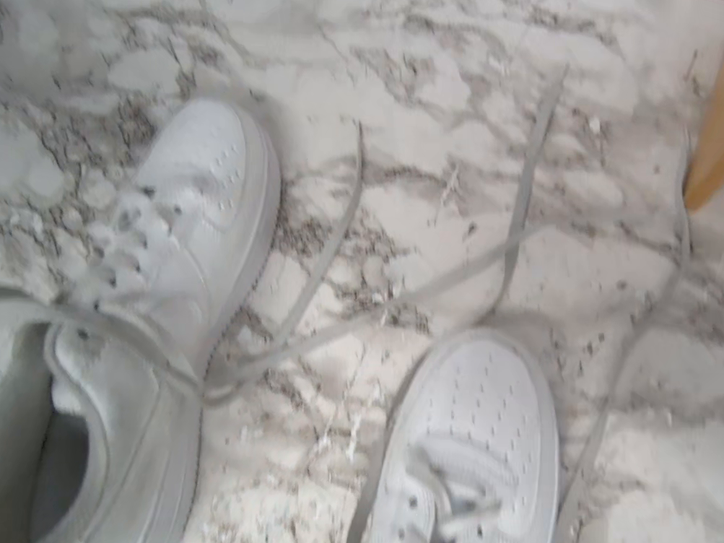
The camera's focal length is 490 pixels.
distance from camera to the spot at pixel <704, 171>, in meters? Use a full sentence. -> Looking through the camera, the spot at pixel <704, 171> is about 0.276 m away.
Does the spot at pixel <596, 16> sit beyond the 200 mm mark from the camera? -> Yep.
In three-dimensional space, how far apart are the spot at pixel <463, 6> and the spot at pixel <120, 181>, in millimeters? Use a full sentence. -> The real-world distance between the spot at pixel <463, 6> and the spot at pixel <120, 181> is approximately 284 mm.
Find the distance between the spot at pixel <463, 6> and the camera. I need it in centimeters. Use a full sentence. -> The z-distance from the camera to the spot at pixel <463, 6> is 38.9 cm.
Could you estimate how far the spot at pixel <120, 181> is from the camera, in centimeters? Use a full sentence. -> The range from the camera to the spot at pixel <120, 181> is 38.1 cm.
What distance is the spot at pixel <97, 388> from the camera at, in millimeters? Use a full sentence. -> The depth of the spot at pixel <97, 388> is 224 mm.
